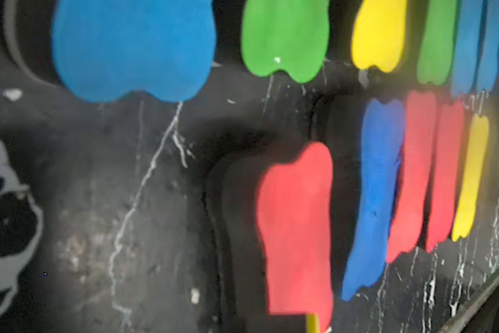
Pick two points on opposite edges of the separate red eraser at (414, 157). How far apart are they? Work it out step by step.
Physical span ≈ 6.9 cm
Opposite edges: (403, 253), (423, 91)
Span in pixels = √((423 - 403)² + (253 - 91)²) = 163 px
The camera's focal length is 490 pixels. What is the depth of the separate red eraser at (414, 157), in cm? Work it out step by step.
Distance from the camera = focal length · physical span / span in pixels = 490 · 6.9 / 163 = 20.7 cm
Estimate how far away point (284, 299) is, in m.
0.148
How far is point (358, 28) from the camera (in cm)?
16.1
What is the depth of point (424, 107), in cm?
21.6
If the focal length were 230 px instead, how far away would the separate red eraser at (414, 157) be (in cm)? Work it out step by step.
Distance from the camera = focal length · physical span / span in pixels = 230 · 6.9 / 163 = 9.7 cm
